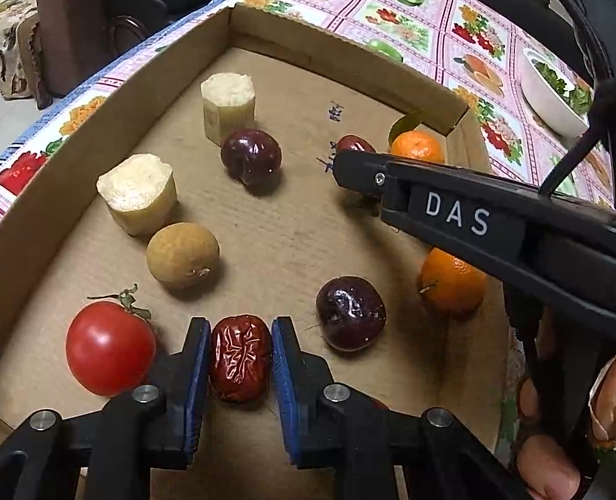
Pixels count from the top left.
Please compare the tomato at column 109, row 349 and the shallow cardboard tray at column 123, row 108 and say which is nearer to the camera.
tomato

Pick the farther one: the wrinkled red date at column 240, row 357 or point column 350, row 0.
point column 350, row 0

What's the distance from my viewpoint to the dark plum at column 350, row 314 in centimeters?
12.8

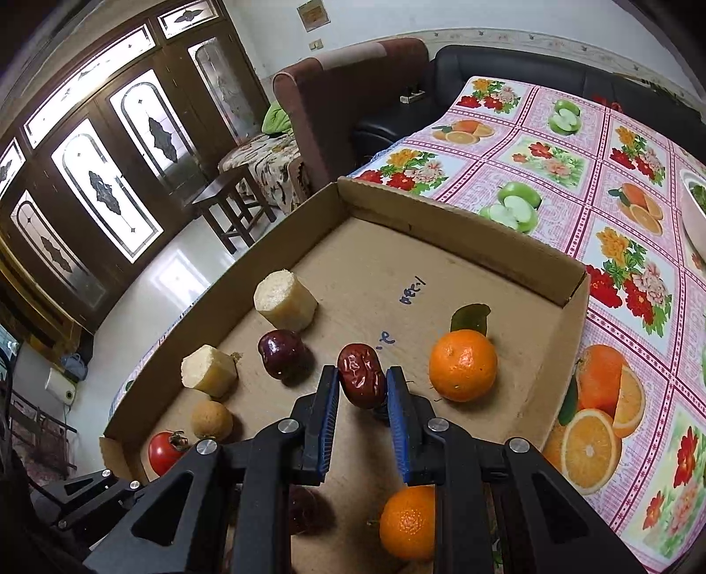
Please compare the leafed orange at column 463, row 364 and the dark plum at column 283, row 354 and say which is nearer to the camera.
leafed orange

Pick the farther one: point column 223, row 319 or point column 389, row 103.
point column 389, row 103

What's the distance from my viewpoint to point column 257, row 212 in centimeters?
166.5

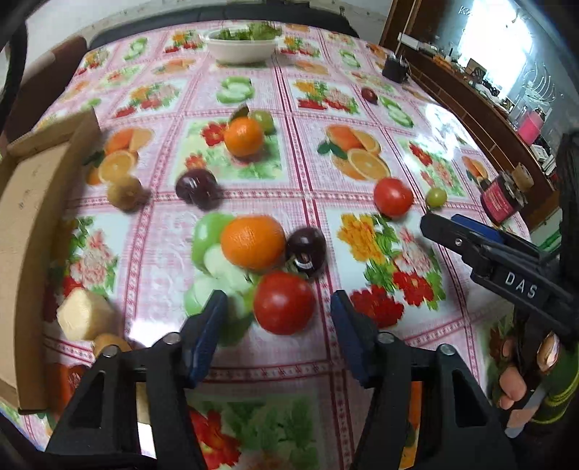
Please compare the dark plum at column 306, row 251 and the fruit-print tablecloth at column 326, row 119 and say which is nearer to the camera.
dark plum

Pick the farther one: point column 366, row 196 or point column 170, row 254.
point column 366, row 196

What's the distance from my viewpoint to point column 245, row 72 in centimeters?
27.3

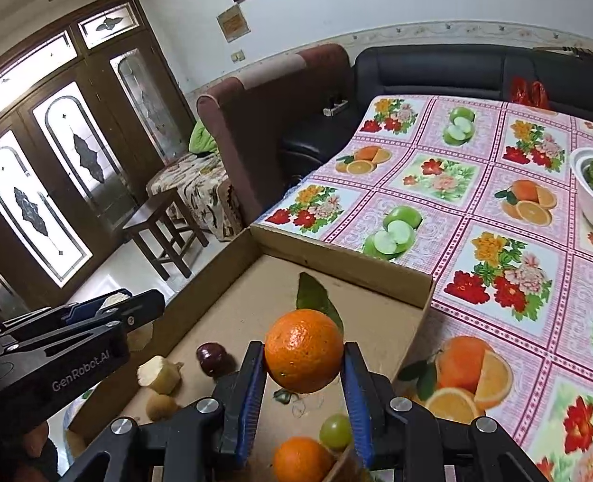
Please compare the green leaf at column 315, row 296 and point column 402, row 107 and say which is nearer to the camera.
green leaf at column 315, row 296

Pick the farther one: point column 247, row 49 or the green grape at column 335, row 430.
point column 247, row 49

What's the distance from my viewpoint to point column 483, row 356 in centimeters?
16.8

